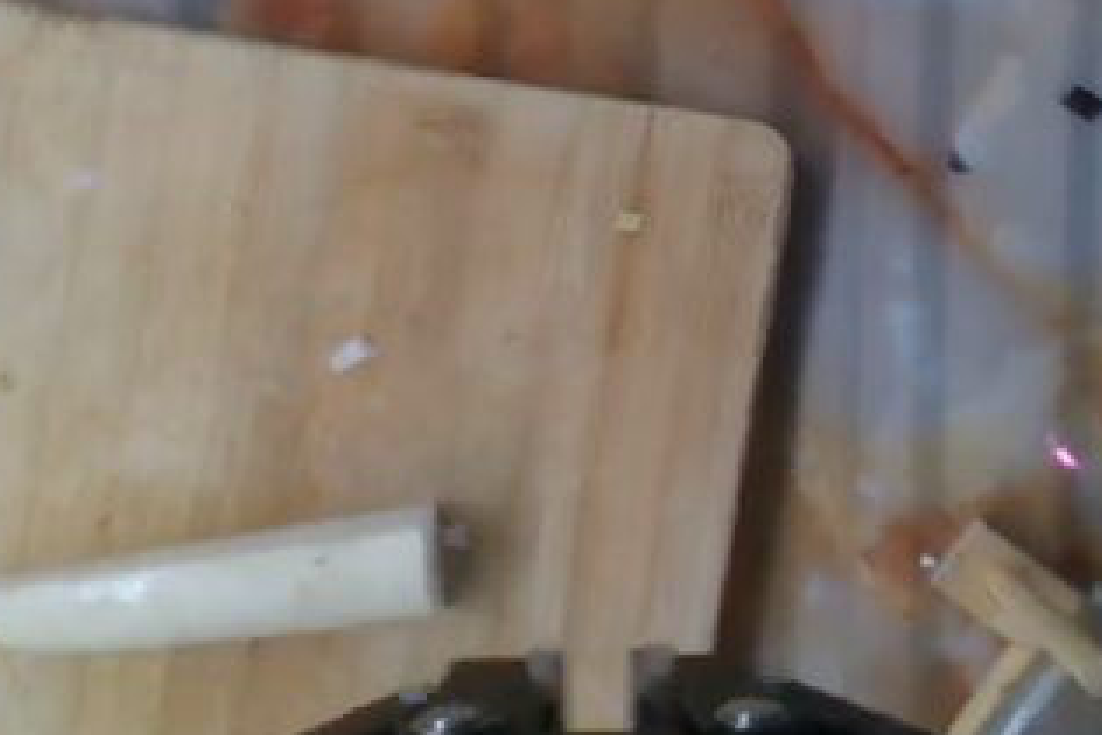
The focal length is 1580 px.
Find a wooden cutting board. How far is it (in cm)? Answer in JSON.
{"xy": [169, 208], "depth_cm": 40.7}
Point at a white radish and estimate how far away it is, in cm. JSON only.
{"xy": [348, 572], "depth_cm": 38.1}
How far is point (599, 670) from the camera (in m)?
0.408
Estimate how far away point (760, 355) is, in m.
0.410
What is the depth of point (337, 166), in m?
0.408
